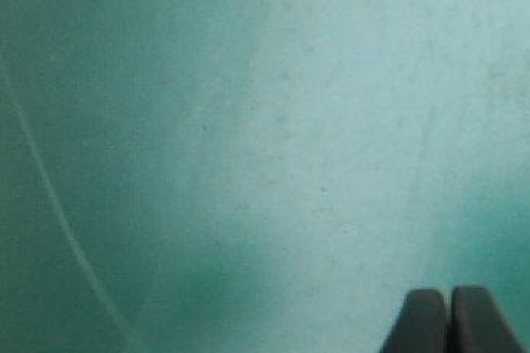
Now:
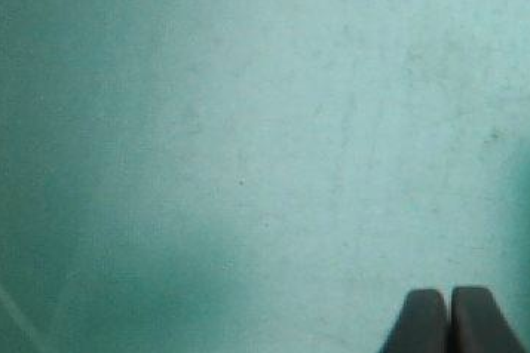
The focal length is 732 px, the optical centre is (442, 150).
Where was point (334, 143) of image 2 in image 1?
[413, 155]
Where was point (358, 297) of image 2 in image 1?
hidden
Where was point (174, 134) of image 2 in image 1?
[263, 138]
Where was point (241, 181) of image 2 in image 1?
[323, 188]
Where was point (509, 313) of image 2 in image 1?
out of view
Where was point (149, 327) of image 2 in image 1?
[229, 324]
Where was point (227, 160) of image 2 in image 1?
[311, 167]
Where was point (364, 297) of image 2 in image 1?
hidden
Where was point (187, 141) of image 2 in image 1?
[275, 146]
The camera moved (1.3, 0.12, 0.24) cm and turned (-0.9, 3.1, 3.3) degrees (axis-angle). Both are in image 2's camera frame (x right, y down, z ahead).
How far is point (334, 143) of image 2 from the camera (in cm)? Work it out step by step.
Same point in image 1: (413, 155)
Lens distortion: small
Without the rotation = (413, 155) rotated by (0.9, -3.1, -3.3) degrees = (373, 146)
Shift in x = 373 - 334 = 39 px
Pixels from centre = 373 - 442 = -69 px
Depth = (focal length × move right - pixels from centre × move ahead) / shift = (732 × 1.3 - (-69) × 0.24) / 39 = (951.6 - (-16.56)) / 39 = 968.16 / 39 = 24.8 cm
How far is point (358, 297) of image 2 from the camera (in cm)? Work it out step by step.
Same point in image 1: hidden, so can't triangulate
Depth ≈ 24.8 cm
